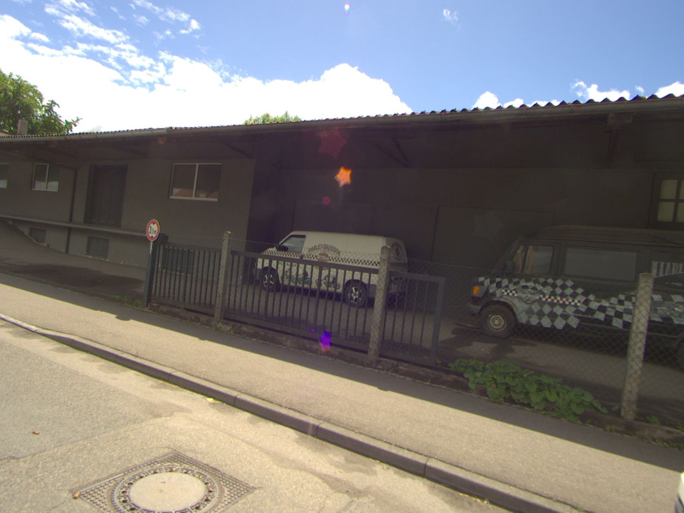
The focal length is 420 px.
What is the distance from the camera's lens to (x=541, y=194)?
11178 millimetres

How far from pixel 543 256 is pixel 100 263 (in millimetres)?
15611

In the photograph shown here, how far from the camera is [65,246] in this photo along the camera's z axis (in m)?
18.5

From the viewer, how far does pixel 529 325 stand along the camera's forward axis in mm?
9159

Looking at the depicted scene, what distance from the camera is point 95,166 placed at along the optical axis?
59.8ft

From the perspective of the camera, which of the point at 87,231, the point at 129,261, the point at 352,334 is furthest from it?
the point at 87,231

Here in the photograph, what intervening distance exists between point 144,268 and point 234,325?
10235 millimetres

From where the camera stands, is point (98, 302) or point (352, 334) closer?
point (352, 334)

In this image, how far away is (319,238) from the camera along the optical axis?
1198 cm

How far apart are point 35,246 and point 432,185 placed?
1825 centimetres

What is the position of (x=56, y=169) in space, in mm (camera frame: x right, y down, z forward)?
(-13571, -3989, 19402)

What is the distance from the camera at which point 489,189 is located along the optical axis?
465 inches

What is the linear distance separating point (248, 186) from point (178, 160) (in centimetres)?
361

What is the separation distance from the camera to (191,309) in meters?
8.08

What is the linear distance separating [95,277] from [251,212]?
5023 mm

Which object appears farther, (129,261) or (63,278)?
(129,261)

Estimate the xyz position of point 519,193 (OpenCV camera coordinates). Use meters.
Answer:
(4.66, -1.58, 11.44)

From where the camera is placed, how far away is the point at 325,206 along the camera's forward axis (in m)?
14.1

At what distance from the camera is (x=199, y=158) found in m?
14.5

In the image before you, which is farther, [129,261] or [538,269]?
[129,261]

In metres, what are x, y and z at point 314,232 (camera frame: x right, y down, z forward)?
(-0.93, -0.78, 14.28)

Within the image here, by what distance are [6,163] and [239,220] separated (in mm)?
16855

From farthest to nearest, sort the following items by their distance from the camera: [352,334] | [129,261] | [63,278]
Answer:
1. [129,261]
2. [63,278]
3. [352,334]
